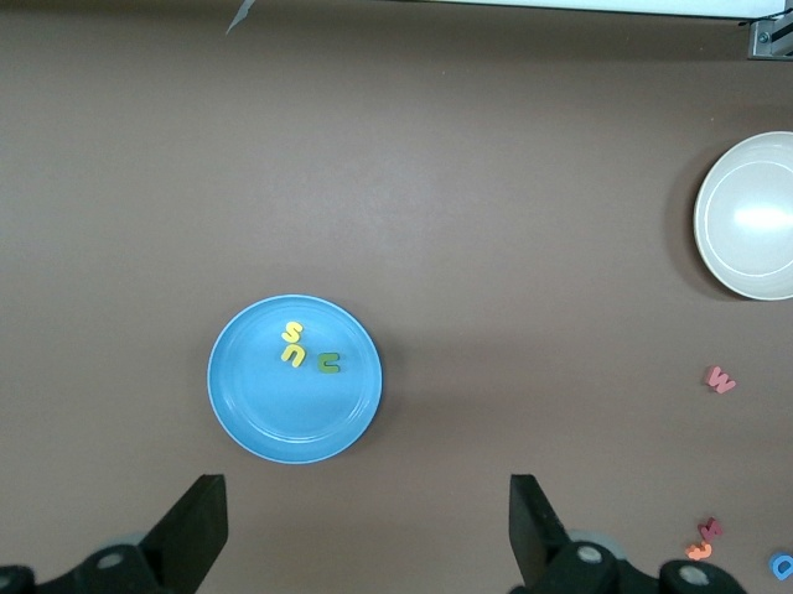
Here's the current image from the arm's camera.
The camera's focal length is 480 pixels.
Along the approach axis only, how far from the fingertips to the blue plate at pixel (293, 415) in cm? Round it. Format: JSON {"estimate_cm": 40}
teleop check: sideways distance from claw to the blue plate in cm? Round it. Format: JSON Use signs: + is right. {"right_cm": -12}
